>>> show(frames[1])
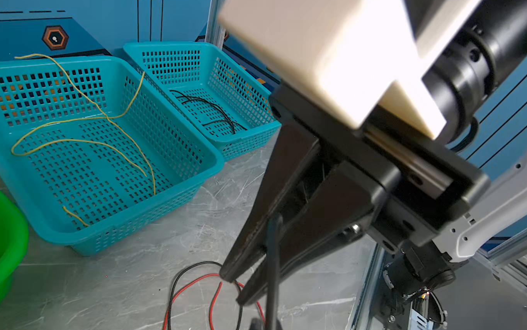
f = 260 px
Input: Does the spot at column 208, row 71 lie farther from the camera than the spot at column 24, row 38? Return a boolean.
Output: True
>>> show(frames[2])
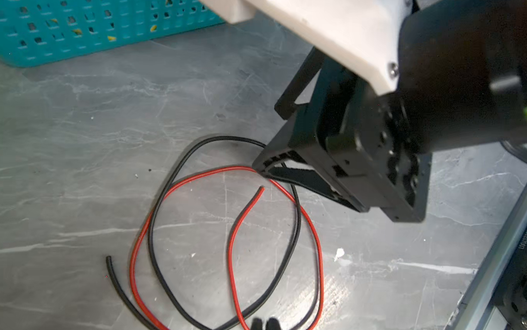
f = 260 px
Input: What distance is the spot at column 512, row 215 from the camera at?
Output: 314 mm.
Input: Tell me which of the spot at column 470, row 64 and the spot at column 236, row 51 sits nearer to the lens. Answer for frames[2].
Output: The spot at column 470, row 64.
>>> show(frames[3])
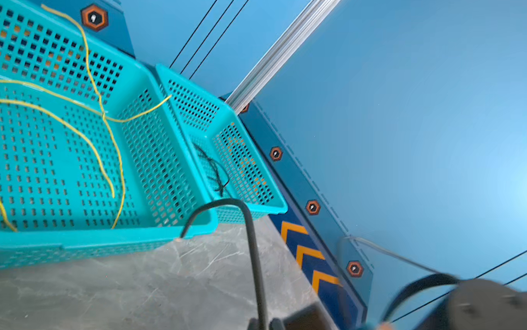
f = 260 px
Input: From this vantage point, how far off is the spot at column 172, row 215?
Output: 415 mm.
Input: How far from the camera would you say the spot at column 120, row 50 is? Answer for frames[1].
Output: 656 mm.
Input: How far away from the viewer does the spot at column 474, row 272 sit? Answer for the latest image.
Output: 572 mm.
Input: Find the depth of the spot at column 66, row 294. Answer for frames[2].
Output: 159 mm.
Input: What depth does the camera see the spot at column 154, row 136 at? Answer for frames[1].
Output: 535 mm.
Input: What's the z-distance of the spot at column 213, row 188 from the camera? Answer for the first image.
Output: 533 mm.
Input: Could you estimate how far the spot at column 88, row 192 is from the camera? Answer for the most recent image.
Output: 369 mm.
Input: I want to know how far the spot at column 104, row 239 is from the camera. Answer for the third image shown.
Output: 230 mm.
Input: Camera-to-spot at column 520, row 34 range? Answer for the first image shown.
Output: 137 mm.
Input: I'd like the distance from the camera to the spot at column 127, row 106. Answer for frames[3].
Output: 507 mm.
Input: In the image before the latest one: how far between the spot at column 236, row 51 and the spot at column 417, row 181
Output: 202 mm.
